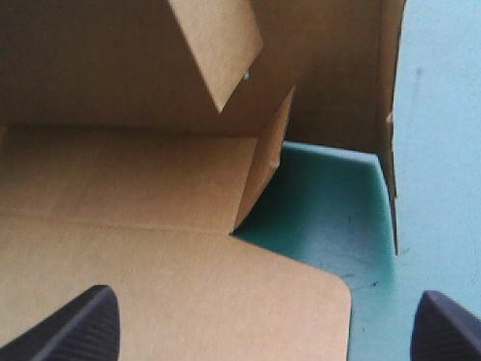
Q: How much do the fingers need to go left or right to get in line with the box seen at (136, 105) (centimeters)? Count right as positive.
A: -10.1
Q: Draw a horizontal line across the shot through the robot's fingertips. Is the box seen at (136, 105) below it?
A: no
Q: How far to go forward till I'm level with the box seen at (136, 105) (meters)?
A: 0.281
